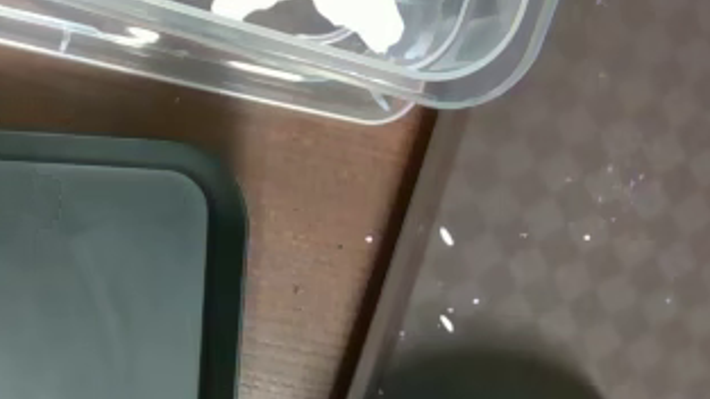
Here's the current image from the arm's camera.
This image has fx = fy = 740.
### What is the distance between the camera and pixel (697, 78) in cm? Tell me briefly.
28.8 centimeters.

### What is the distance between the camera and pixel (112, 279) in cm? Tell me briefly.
24.3 centimeters.

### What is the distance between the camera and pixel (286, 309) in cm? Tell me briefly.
26.0 centimeters.

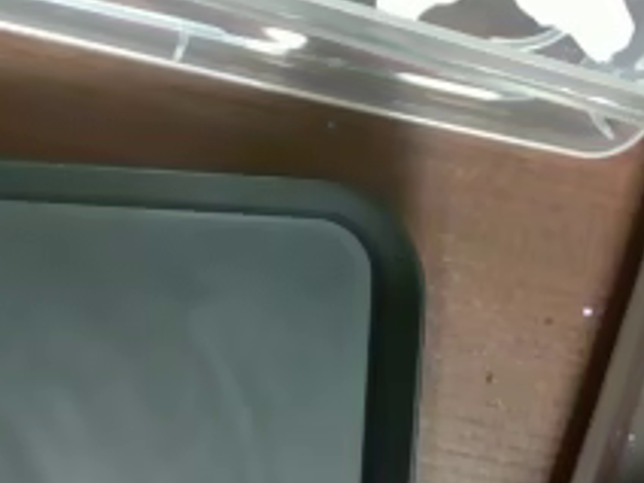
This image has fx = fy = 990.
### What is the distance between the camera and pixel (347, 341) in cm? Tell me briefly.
25.5 centimeters.

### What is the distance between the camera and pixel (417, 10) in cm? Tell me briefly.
22.8 centimeters.

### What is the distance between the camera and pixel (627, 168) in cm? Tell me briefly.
25.5 centimeters.

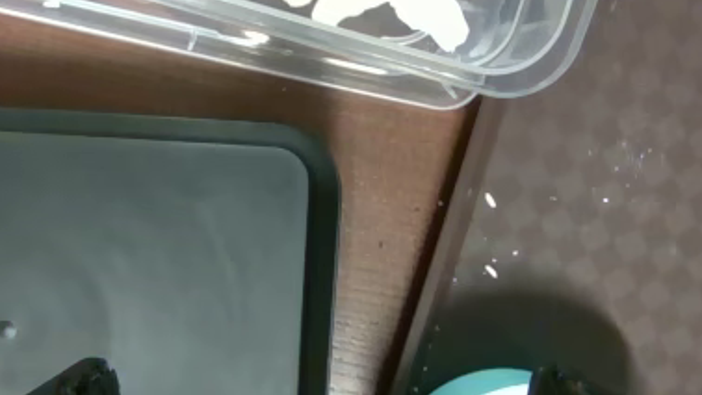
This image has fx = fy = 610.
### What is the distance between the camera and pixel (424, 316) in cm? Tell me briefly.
26.6 centimeters.

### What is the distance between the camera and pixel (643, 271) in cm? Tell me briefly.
27.6 centimeters.

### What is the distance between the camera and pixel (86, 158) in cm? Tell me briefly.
24.5 centimeters.

